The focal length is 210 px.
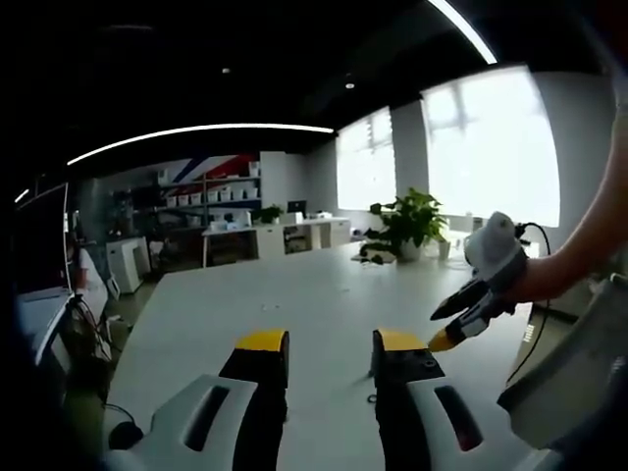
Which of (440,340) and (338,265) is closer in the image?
(440,340)

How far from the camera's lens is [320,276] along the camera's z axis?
87.4cm

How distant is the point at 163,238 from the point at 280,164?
366.8cm

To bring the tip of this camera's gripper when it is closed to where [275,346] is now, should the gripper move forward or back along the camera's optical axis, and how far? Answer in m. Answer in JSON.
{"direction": "back", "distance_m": 0.036}

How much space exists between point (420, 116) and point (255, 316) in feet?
9.915

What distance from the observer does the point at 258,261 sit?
1129mm

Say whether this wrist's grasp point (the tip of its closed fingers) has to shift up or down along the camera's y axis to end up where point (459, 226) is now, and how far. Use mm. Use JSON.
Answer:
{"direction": "up", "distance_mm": 206}

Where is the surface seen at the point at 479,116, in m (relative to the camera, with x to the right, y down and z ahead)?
(1.780, -1.455, 1.644)

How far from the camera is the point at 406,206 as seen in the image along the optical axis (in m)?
1.006

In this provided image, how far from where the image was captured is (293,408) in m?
0.247

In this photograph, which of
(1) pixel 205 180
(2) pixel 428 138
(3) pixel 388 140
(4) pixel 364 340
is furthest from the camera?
(1) pixel 205 180

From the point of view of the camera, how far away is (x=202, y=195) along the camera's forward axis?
14.795 ft

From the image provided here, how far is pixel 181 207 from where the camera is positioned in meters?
4.276

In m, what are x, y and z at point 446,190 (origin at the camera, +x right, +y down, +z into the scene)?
(1.500, -0.613, 2.290)

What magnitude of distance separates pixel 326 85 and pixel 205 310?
3.396m

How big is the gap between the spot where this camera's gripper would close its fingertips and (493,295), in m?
0.213

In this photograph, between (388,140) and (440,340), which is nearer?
(440,340)

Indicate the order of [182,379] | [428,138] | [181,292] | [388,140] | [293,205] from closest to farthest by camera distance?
[182,379], [181,292], [428,138], [388,140], [293,205]

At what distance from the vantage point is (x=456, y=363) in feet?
0.990

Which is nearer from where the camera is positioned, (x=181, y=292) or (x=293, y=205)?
(x=181, y=292)

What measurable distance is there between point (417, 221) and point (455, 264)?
29.6cm

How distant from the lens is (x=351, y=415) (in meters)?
0.232

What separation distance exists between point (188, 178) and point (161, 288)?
16.531 feet

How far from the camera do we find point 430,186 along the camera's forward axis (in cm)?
241.7

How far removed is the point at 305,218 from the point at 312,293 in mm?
3323

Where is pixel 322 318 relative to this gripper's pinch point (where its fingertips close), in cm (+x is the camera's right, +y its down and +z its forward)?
(-1.6, 16.8, 41.7)

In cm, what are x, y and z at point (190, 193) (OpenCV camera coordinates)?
(-359.4, -117.3, 442.6)
